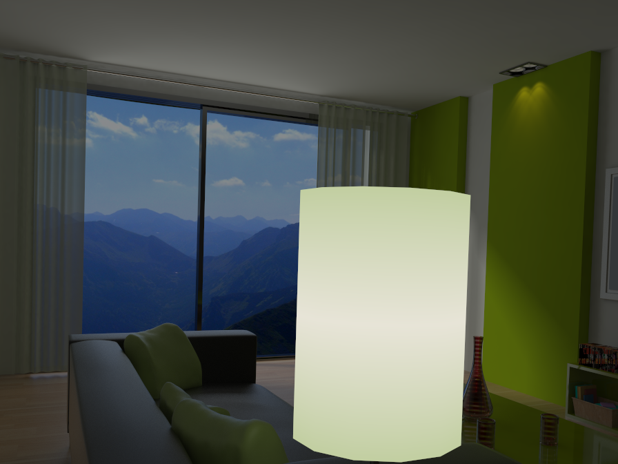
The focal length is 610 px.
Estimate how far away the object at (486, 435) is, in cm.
250.6
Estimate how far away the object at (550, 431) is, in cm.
260.8
